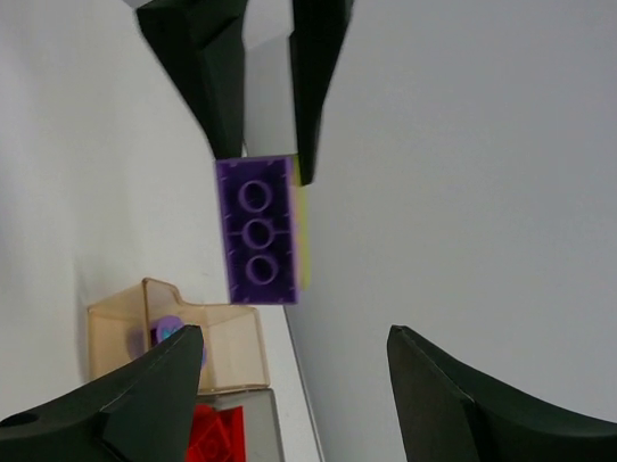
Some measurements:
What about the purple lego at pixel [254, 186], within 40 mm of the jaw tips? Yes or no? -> No
